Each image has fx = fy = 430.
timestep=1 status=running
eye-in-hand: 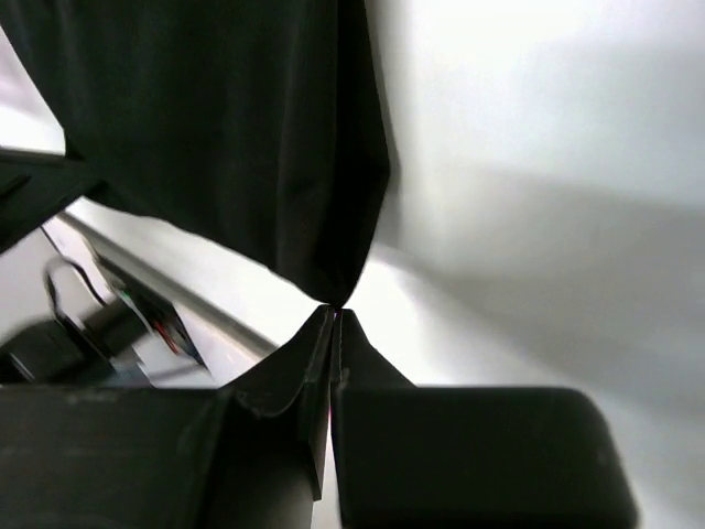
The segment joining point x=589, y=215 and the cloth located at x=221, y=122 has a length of six inches.
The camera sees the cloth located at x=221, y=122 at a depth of seven inches.
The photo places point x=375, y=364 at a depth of four inches.
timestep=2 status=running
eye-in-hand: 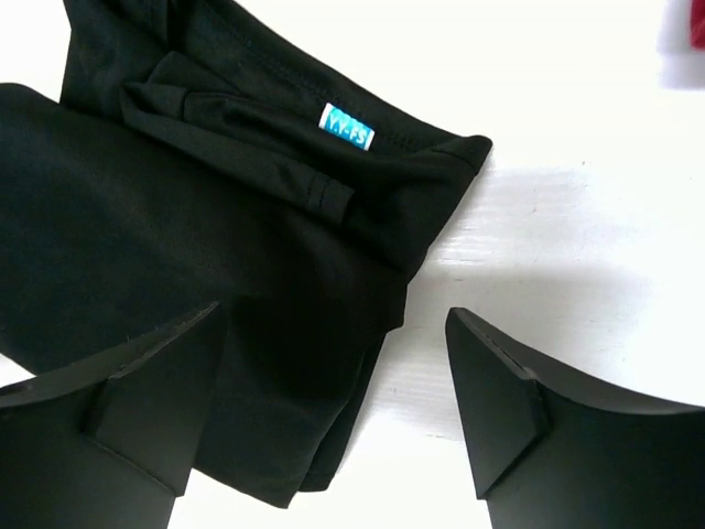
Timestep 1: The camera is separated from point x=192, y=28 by six inches.
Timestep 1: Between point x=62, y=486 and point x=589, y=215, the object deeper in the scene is point x=589, y=215.
